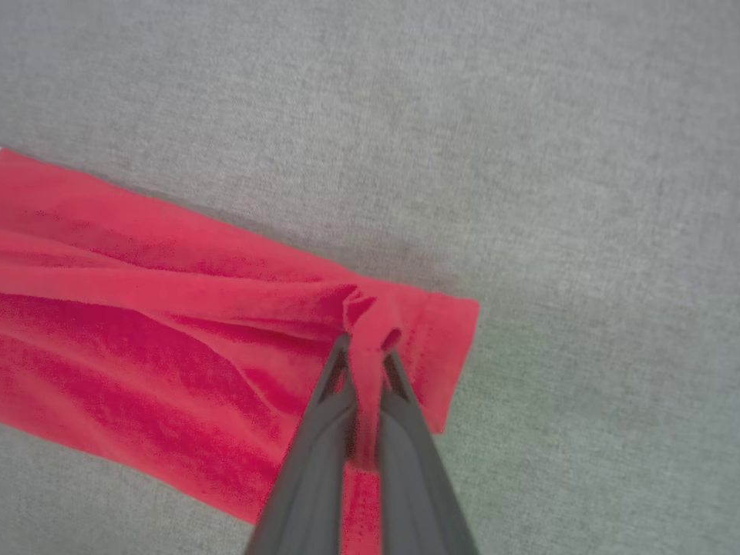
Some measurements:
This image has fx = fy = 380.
What's the depth of pixel [576, 251] in this frame (centimetres)?
=> It's 16.1 centimetres away.
Estimate the camera's range to pixel [708, 485]. Answer in centimetres.
=> Depth: 15.1 centimetres.
Give me the range from the camera to pixel [473, 216]. Answer in centimetres.
=> Pixel [473, 216] sits about 16.5 centimetres away.
Between pixel [708, 485] and pixel [418, 67], how far is it (centimetres)?
=> Straight line: 21.4 centimetres.
I need the actual distance from pixel [487, 469] to pixel [462, 305], not the on-screen one. Answer in centimetres.
=> Roughly 7.2 centimetres.
